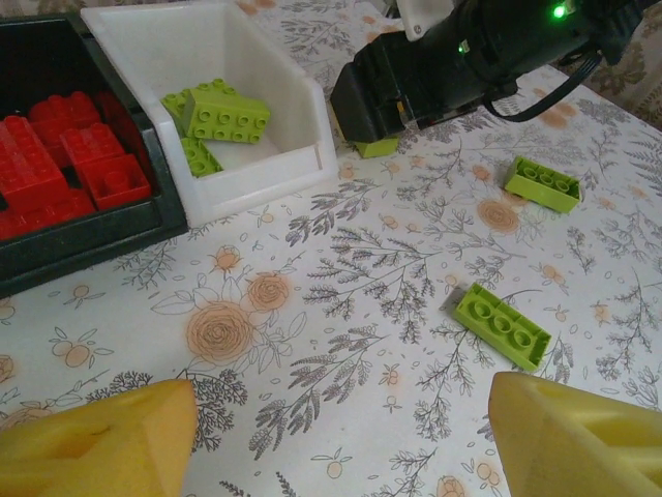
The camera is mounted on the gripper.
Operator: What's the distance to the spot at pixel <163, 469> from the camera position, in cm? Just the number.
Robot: 7.8
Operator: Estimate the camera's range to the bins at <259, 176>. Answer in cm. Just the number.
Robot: 27.8
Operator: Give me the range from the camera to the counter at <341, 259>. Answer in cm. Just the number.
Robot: 30.1
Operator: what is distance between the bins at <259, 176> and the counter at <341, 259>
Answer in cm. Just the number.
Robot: 8.4
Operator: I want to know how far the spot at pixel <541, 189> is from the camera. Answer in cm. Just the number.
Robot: 36.8
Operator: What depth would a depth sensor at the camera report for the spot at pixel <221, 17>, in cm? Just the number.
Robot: 34.1
